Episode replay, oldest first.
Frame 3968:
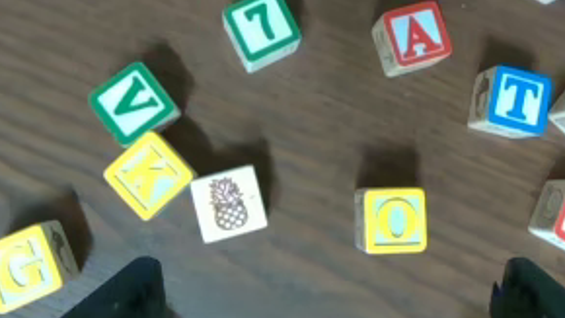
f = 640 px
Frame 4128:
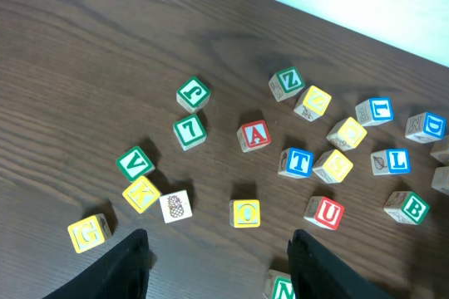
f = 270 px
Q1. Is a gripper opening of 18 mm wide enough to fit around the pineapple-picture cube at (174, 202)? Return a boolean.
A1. false

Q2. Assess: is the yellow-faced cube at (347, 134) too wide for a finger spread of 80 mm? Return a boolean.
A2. false

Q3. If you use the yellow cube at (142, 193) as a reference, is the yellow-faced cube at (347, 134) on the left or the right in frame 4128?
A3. right

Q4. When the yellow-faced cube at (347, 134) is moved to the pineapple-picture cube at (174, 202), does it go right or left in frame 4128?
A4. left

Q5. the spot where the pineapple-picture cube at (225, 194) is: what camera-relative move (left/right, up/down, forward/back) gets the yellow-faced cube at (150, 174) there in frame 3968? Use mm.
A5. 34 mm to the right / 9 mm down / 2 mm forward

